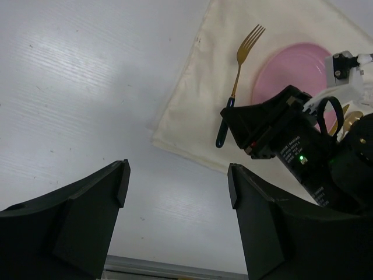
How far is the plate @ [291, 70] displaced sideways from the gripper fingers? right 197 mm
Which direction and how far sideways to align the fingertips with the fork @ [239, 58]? right 93 mm
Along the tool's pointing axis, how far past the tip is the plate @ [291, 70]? 288 mm
